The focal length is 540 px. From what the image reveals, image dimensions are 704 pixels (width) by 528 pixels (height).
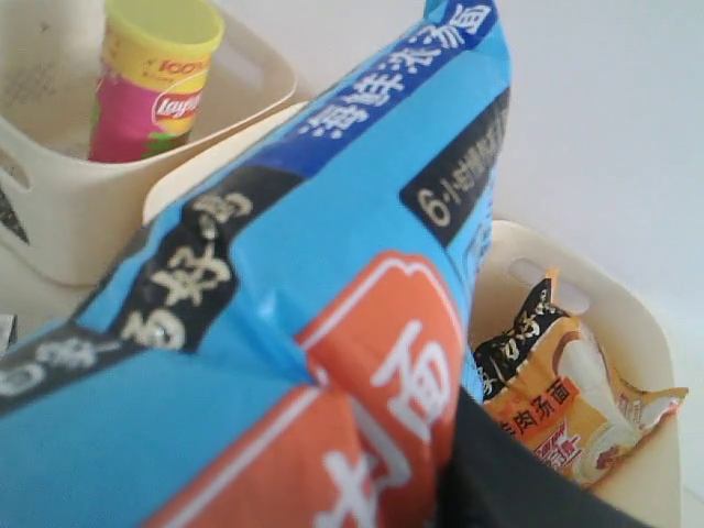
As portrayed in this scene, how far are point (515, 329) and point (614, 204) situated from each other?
12.8cm

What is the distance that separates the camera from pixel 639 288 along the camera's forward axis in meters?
0.457

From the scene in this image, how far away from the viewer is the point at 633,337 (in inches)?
17.78

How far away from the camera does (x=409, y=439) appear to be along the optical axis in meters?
0.073

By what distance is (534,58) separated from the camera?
406 millimetres

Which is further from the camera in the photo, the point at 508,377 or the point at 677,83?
the point at 508,377

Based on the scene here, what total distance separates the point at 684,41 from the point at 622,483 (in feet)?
0.973

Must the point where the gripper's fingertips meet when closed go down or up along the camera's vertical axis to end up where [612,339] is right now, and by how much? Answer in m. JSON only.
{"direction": "down", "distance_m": 0.051}

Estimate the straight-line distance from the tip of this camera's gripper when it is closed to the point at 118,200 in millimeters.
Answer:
285

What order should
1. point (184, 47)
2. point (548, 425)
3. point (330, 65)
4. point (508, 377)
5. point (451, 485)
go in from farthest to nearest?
1. point (330, 65)
2. point (508, 377)
3. point (548, 425)
4. point (184, 47)
5. point (451, 485)

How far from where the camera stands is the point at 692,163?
0.389 m

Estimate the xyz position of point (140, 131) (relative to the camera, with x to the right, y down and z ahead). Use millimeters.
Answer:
(-136, -71, 352)

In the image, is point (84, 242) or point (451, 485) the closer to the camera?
point (451, 485)

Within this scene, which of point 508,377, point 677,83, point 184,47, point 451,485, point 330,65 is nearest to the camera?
point 451,485

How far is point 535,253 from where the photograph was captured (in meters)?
0.480

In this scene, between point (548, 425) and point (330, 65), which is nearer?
point (548, 425)

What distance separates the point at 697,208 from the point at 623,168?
0.059m

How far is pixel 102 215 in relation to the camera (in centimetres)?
36.0

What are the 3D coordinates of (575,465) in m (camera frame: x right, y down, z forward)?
(0.161, 0.161, 0.392)

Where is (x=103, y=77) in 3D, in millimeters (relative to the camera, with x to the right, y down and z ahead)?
(-152, -101, 337)

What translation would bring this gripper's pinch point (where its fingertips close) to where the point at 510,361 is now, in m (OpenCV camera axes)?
(0.132, 0.066, 0.326)

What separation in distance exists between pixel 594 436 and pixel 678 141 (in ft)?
0.710

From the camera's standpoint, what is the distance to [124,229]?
388 millimetres

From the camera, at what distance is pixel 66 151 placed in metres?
0.496

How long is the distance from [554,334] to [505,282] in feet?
0.241

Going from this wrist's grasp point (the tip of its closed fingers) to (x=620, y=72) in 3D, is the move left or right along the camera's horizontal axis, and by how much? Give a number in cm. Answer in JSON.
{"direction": "right", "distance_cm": 18.9}

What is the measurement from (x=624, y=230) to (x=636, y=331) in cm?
8.6
